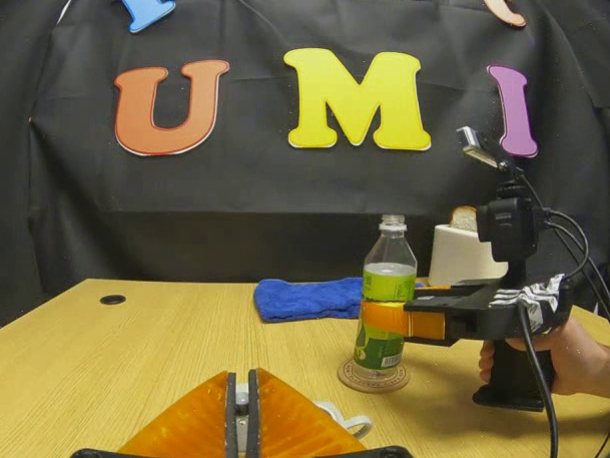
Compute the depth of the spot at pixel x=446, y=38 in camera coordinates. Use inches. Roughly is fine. Around 28 inches.
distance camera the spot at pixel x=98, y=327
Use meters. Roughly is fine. Around 0.39 meters.
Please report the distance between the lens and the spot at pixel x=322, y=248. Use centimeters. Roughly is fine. Estimated at 73 centimeters.
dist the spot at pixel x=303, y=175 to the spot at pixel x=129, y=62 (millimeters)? It comes to 641 millimeters.
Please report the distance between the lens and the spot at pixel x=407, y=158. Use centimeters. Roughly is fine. It's about 73 centimeters away.
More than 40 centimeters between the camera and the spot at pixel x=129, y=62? yes
